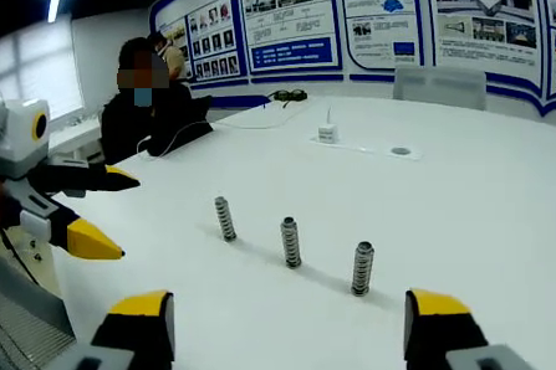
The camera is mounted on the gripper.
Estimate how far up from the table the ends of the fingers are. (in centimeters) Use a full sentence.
The fingertips are 9.3cm off the table.
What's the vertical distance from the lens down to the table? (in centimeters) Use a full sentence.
The lens's height over the table is 20.2cm.
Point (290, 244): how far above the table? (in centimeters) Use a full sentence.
Point (290, 244) is 3.1cm above the table.
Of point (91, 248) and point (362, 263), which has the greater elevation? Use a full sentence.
The one that's higher is point (91, 248).
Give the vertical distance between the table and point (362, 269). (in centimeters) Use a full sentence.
Point (362, 269) is 3.5cm above the table.
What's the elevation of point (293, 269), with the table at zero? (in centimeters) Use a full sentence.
Point (293, 269) is 0.0cm above the table.
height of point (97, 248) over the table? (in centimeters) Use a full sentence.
Point (97, 248) is 10.1cm above the table.
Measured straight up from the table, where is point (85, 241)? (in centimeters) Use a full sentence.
Point (85, 241) is 10.9cm above the table.
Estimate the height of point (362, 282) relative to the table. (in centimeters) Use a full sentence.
Relative to the table, the height of point (362, 282) is 1.8cm.
